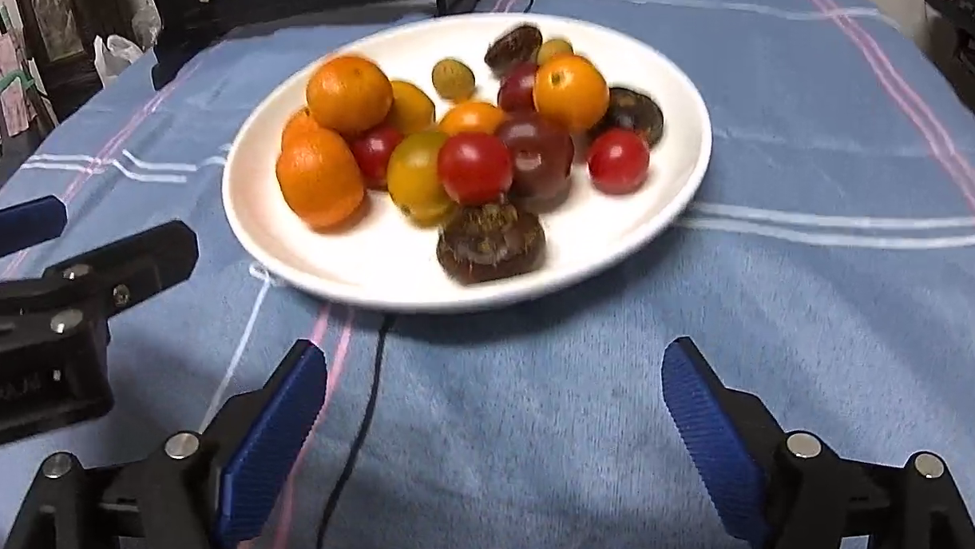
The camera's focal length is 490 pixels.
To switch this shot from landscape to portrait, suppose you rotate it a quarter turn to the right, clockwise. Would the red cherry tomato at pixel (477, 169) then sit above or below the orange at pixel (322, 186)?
below

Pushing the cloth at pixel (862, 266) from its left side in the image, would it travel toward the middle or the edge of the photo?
the edge

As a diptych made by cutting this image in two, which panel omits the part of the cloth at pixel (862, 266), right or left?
left

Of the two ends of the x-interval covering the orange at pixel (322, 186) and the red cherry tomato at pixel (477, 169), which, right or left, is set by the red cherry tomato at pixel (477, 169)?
right

